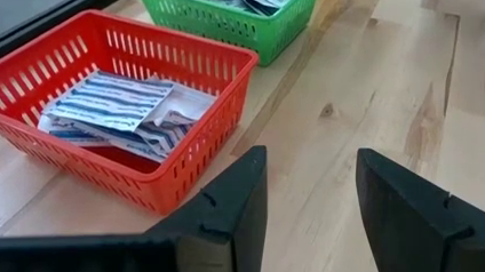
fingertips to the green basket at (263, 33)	left: 25 mm, then up: 2 mm, then forward: 205 mm
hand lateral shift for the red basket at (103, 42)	left: 152 mm
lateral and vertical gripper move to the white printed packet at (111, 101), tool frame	left: 122 mm, then down: 29 mm
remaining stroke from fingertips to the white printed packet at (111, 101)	131 mm
